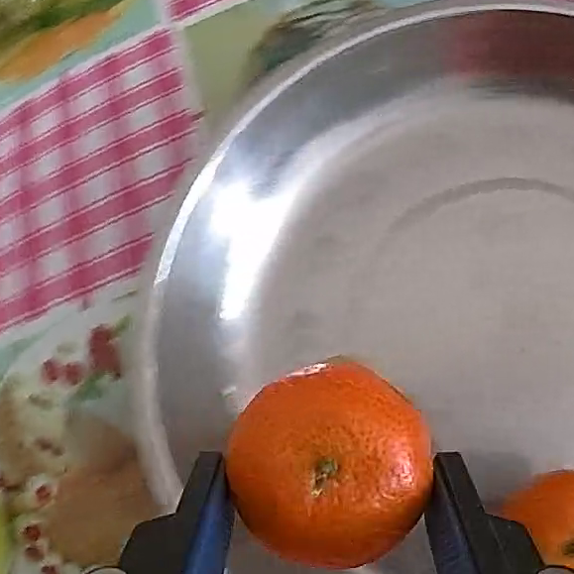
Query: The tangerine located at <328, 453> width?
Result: Maybe 3.7 cm.
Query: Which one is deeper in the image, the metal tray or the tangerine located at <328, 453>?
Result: That's the metal tray.
